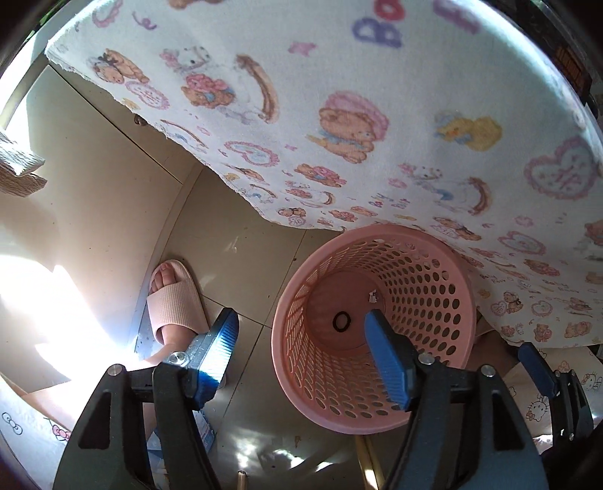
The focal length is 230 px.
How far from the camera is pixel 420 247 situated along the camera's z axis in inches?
9.49

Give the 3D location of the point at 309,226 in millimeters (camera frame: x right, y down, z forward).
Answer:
(14, -36, 338)

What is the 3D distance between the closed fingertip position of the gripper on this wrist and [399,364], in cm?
6.9

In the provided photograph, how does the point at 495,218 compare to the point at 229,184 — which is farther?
the point at 229,184

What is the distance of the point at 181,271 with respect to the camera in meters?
0.406

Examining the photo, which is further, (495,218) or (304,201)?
(304,201)

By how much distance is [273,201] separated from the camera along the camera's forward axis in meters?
0.263

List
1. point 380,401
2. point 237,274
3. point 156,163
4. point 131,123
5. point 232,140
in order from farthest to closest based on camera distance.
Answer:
point 237,274
point 156,163
point 380,401
point 131,123
point 232,140

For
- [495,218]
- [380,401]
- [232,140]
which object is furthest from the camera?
[380,401]

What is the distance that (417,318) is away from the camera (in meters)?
0.331

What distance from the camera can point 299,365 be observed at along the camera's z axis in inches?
10.42

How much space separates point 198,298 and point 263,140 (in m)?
0.382

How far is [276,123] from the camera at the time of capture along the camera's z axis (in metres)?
0.085

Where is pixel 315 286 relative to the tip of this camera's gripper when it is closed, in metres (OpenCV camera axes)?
(0.029, 0.031, 0.300)

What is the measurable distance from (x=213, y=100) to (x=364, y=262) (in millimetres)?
346

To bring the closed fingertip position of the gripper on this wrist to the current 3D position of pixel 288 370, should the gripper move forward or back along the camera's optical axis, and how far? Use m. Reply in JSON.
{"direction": "forward", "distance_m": 0.086}

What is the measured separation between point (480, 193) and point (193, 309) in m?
0.434

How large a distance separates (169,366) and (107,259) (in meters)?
0.302

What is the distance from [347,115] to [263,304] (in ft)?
1.316

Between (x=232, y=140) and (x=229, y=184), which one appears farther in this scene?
(x=229, y=184)

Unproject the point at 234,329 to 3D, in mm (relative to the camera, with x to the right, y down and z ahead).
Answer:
(-34, 40, 111)

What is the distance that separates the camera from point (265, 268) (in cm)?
43.3

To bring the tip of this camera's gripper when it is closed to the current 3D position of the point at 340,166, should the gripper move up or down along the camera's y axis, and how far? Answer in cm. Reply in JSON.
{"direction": "up", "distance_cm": 7.8}

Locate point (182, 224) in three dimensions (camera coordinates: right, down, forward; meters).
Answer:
(-0.241, -0.055, 0.434)

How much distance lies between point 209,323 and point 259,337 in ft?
0.339

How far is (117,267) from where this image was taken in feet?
0.936

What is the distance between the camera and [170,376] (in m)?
0.063
